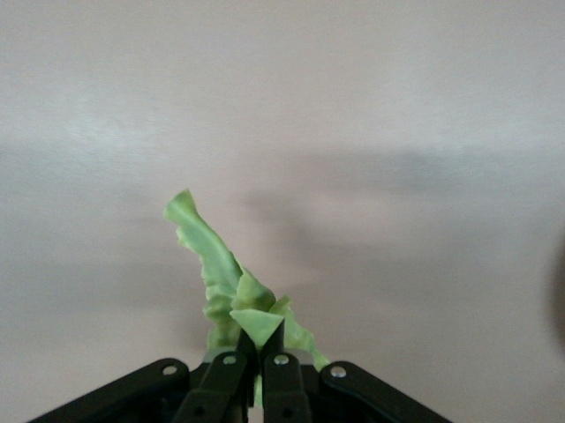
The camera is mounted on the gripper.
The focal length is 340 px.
Prompt: Is point (425,150) more in the foreground than the lettuce seen at (222,269)? Answer yes or no.
Response: No

Prompt: For the log: distance between point (387,280) and point (95,216), in centimetres? Digits only.
Response: 21.2

Prompt: distance from camera to point (536,119), in centimetres? Digits only.
Response: 24.1

Prompt: Let me know the depth of point (95,216). In centimetres, please. Digits only.
Response: 23.2

Prompt: Report the depth value at point (196,213). In centimetres, please. Digits only.
Response: 13.4

Prompt: camera to point (427,411) longer than camera to point (387,280)? Answer yes or no.
Response: No

Prompt: does the camera sit more than 10 centimeters from point (470,178)
Answer yes or no.
Response: Yes

